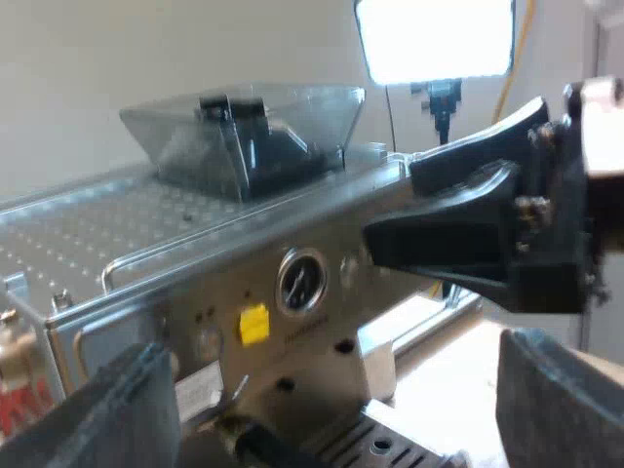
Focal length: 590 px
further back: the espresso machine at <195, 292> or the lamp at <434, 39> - The lamp.
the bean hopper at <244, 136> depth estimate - 403 millimeters.
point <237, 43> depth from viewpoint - 870 millimeters.
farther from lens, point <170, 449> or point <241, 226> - Point <241, 226>.
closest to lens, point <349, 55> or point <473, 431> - Point <473, 431>.
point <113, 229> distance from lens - 388 millimeters.
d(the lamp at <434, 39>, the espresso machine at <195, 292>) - 740 millimeters.
